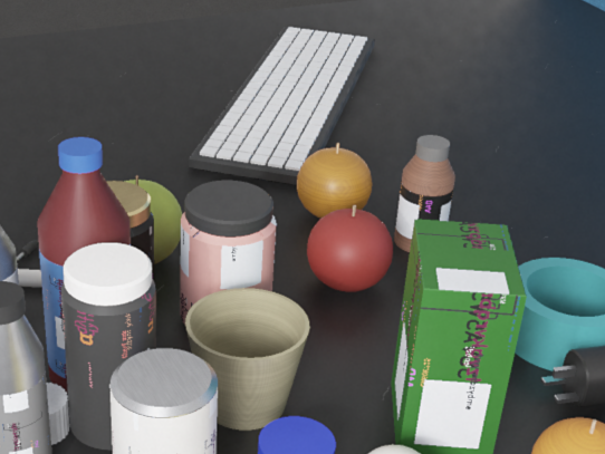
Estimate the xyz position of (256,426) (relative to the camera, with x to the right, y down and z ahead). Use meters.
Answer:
(-0.035, 0.150, 0.792)

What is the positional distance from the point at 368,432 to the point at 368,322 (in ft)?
0.468

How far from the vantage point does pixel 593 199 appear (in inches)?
45.20

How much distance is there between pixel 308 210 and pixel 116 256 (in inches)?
14.37

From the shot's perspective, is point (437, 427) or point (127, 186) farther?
point (127, 186)

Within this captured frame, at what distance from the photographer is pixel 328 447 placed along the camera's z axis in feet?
2.380

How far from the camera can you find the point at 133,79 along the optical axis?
1350mm

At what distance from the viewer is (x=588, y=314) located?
3.095ft

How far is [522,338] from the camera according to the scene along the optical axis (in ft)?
2.911

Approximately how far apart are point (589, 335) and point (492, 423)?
0.154m

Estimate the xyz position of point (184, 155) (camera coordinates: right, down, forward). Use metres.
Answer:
(-0.130, -0.079, 1.176)

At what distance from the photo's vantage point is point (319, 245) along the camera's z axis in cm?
93.1

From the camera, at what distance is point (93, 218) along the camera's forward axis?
0.743m

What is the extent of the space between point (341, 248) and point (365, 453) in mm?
205

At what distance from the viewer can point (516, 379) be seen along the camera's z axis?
2.848ft
